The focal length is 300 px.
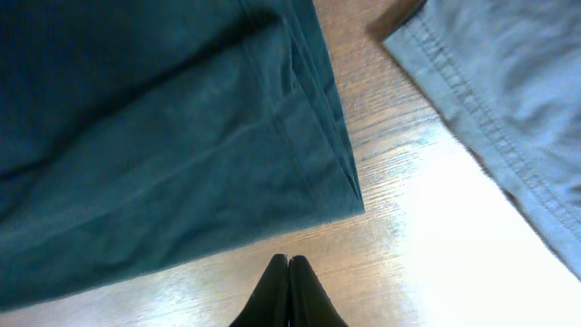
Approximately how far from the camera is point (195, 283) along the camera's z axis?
219 mm

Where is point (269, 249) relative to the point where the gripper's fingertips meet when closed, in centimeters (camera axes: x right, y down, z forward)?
(-1.3, 2.6, 11.1)

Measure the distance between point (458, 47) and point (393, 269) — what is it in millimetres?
145

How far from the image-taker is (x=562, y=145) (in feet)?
0.528

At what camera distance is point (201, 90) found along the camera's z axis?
0.168m

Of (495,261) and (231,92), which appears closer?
(231,92)

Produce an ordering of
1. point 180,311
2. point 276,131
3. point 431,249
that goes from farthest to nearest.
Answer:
point 180,311, point 431,249, point 276,131

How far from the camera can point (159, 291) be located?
0.732 ft

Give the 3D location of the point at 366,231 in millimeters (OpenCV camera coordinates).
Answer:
(53, 46, 197)

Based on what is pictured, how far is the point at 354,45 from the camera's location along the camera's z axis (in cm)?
16.1

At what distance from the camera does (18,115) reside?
0.601 feet

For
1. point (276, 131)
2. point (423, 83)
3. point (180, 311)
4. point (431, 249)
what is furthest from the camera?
point (180, 311)

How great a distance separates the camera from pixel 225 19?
159 mm

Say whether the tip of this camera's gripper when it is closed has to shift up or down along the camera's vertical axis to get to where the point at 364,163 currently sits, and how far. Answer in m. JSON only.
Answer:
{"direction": "up", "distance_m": 0.035}

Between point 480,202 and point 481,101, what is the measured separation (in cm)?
6.8

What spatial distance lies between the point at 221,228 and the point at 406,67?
15.0 cm

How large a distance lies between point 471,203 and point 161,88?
20.4 cm

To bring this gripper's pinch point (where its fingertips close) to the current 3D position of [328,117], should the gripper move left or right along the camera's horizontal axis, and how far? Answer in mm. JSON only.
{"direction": "right", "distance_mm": 23}

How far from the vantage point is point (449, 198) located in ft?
0.611

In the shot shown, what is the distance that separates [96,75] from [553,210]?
28.2cm

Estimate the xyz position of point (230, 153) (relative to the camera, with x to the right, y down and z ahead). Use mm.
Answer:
(-36, -5, 184)

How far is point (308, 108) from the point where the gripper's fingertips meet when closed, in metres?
0.100

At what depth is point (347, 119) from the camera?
175 mm

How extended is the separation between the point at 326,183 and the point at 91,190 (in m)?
0.152

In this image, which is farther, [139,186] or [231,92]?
[139,186]

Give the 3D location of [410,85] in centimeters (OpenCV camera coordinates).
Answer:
(7.0, -4.3, 16.6)

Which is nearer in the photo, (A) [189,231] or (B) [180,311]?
(A) [189,231]
